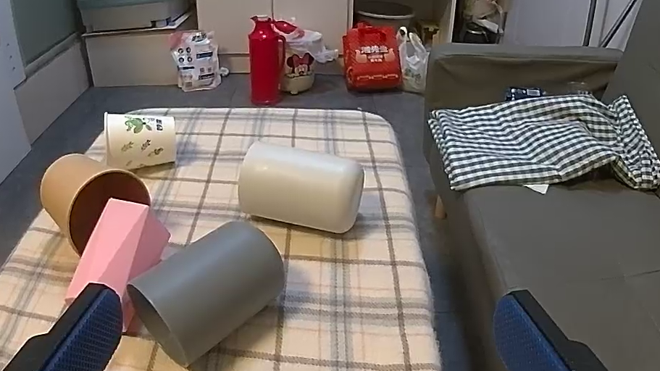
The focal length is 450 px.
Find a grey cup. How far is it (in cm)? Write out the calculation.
Pixel: (219, 280)
Opposite edges: (182, 248), (239, 326)
Apparent size = √((239 - 182)² + (326 - 248)²) = 97 px
Physical size ≈ 6.7 cm
Depth = focal length · physical size / apparent size = 450 · 6.7 / 97 = 31.1 cm
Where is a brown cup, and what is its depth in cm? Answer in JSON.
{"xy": [78, 185], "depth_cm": 32.9}
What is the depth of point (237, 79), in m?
2.037
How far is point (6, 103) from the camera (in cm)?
135.9
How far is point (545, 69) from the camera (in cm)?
103.9
